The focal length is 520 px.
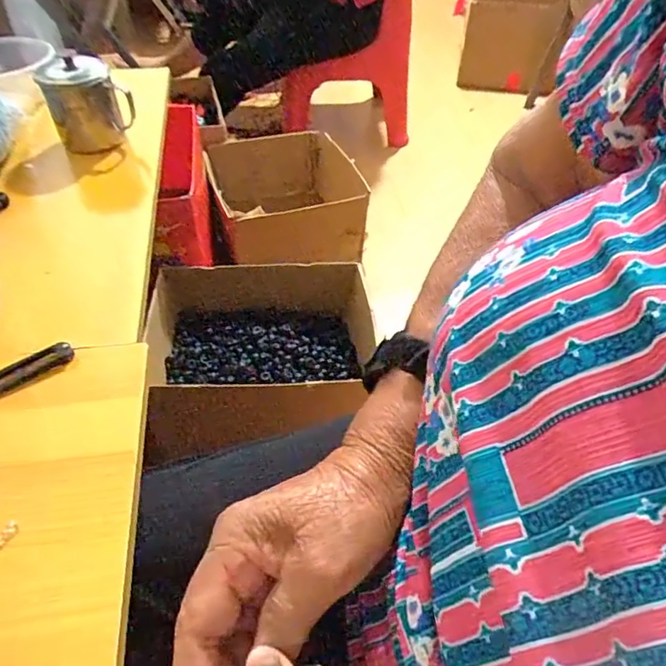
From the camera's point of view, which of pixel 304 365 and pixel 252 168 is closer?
pixel 304 365

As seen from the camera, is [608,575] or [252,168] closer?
[608,575]

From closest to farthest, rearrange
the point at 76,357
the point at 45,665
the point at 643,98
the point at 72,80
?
the point at 643,98, the point at 45,665, the point at 76,357, the point at 72,80

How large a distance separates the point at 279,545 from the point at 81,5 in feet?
5.418

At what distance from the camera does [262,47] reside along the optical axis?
199.4 centimetres

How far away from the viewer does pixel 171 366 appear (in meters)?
0.844

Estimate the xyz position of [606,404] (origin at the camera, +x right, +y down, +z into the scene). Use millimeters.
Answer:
(76, 20, 145)

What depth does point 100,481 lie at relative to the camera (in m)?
0.350

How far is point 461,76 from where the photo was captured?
200.2 cm

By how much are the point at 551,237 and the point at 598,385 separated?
65 mm

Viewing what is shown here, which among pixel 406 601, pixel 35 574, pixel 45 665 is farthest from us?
pixel 35 574

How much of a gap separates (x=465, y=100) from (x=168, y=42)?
1.130 meters

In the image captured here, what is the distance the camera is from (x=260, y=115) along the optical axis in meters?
1.836

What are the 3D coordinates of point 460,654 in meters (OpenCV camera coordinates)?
(0.045, 0.114, 0.185)

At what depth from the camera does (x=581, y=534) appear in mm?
142

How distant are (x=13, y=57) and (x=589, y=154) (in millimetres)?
808

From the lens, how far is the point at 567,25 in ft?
5.536

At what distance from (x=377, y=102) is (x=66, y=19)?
1.056 meters

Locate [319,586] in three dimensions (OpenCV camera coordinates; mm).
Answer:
(-6, 108, 223)

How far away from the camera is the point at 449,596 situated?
0.195 meters

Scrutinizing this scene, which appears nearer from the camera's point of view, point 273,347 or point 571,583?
point 571,583

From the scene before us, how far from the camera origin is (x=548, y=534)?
0.153 meters

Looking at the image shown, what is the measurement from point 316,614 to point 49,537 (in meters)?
0.196
